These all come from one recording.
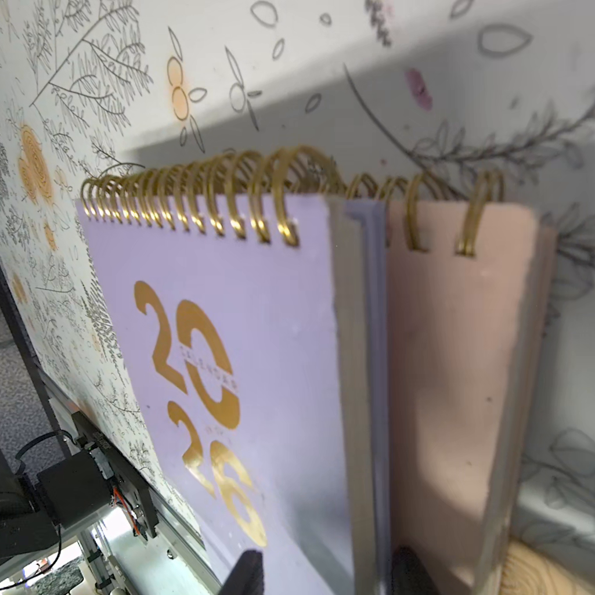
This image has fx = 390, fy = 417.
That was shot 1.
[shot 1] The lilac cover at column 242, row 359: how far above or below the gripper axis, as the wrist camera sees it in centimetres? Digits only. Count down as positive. -4.5
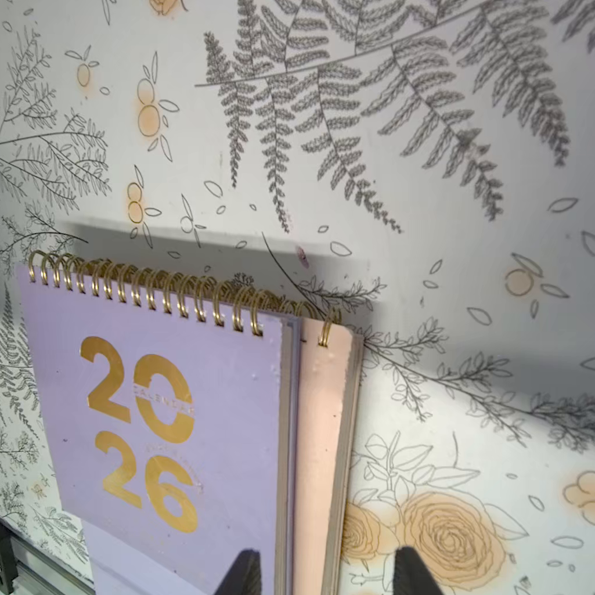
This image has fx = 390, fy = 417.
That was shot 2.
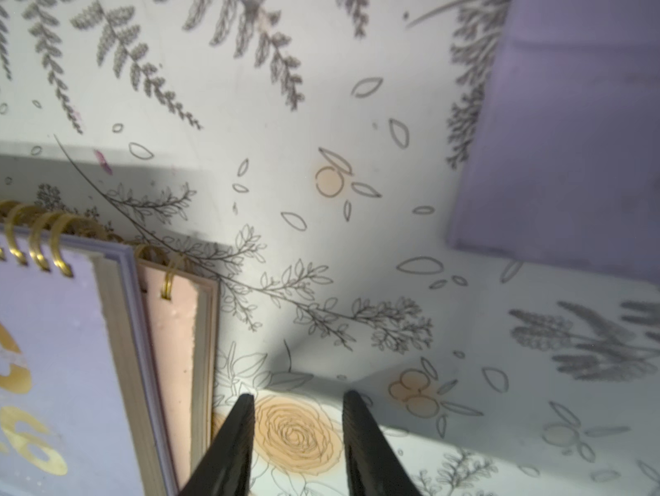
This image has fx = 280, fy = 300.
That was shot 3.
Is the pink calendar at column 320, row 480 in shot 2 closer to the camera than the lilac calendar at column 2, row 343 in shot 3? no
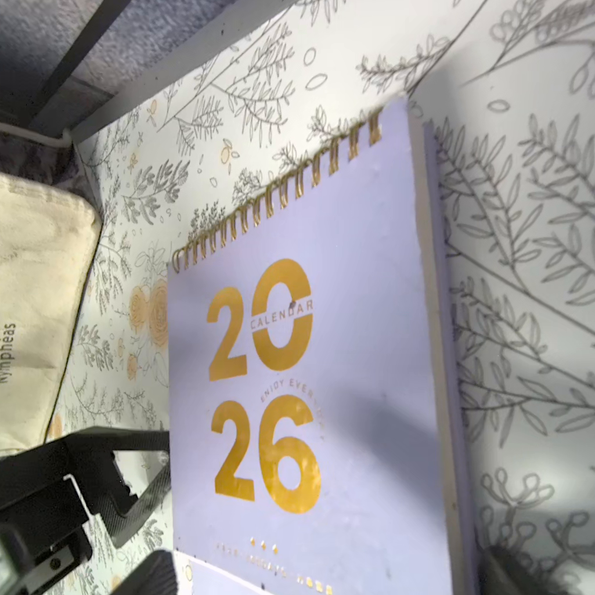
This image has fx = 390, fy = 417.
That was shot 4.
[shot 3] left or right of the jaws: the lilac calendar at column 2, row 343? left
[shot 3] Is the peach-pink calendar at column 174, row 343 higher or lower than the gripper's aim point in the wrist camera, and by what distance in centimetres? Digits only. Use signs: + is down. -2.2
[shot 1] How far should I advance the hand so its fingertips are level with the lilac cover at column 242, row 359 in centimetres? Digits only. 1.8
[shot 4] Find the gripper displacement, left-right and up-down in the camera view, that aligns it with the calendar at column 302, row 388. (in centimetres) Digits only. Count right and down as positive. (-0.7, -2.1)
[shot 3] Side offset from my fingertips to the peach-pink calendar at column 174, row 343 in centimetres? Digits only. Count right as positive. -4.0
